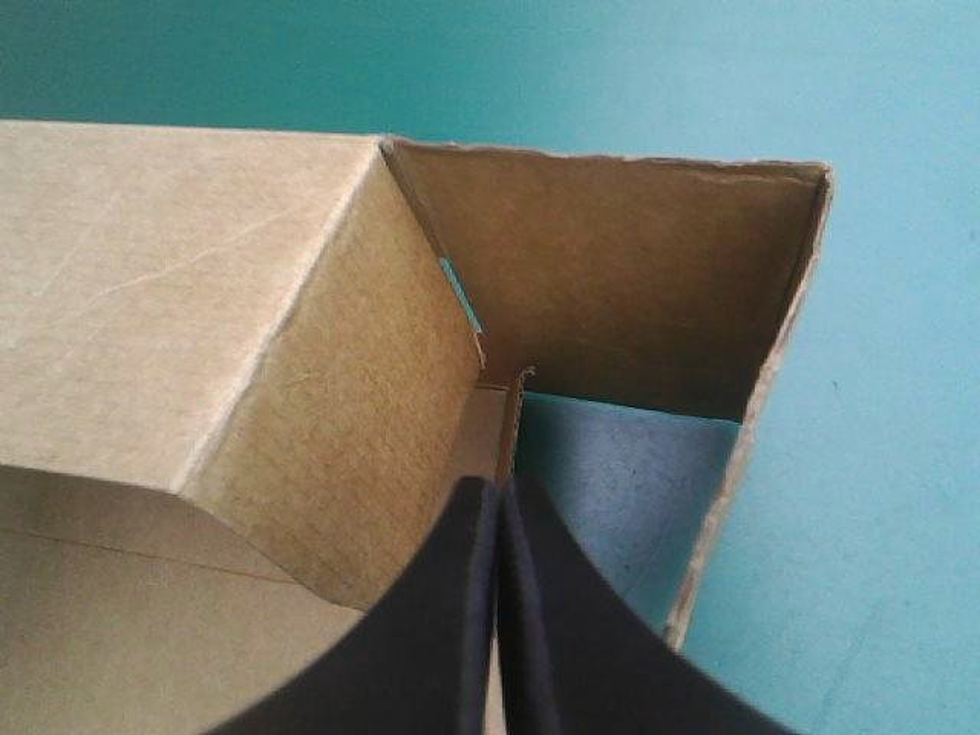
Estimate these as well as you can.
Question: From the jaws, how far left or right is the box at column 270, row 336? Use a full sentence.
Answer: For the fingers to line up with the box at column 270, row 336, the hand should shift 4.6 cm left.

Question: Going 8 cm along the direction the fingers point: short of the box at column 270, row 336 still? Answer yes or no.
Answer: No

